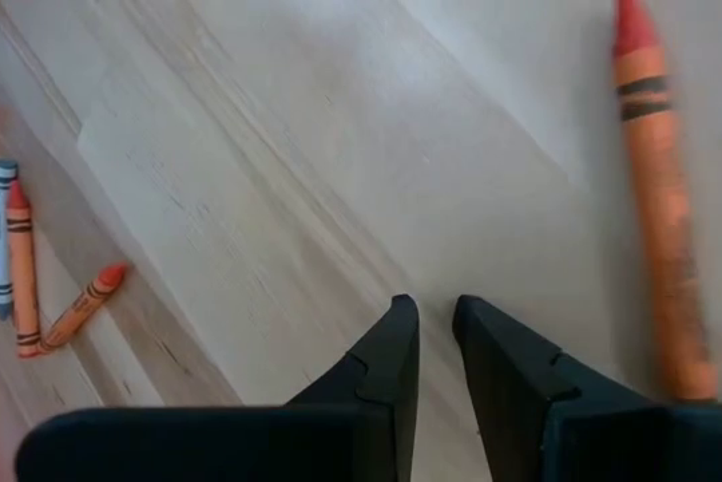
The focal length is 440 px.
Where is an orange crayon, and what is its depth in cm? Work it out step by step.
Location: (18, 213)
Opposite edges: (16, 180), (29, 356)
Apparent size = √((29 - 16)² + (356 - 180)²) = 176 px
Physical size ≈ 9.0 cm
Depth = focal length · physical size / apparent size = 440 · 9.0 / 176 = 22.5 cm
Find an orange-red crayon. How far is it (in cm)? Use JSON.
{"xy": [651, 125], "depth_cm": 7.9}
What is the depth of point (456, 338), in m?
0.110
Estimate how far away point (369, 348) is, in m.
0.075
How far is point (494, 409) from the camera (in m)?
0.079
